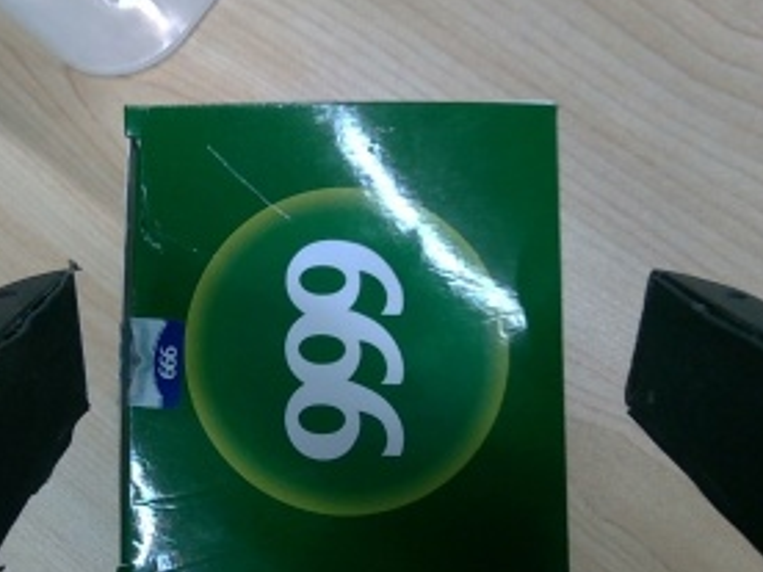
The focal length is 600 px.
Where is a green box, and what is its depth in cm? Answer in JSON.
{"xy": [344, 443], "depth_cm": 9.8}
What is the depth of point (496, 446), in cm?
9.7
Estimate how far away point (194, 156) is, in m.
0.103
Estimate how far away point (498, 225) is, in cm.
10.0
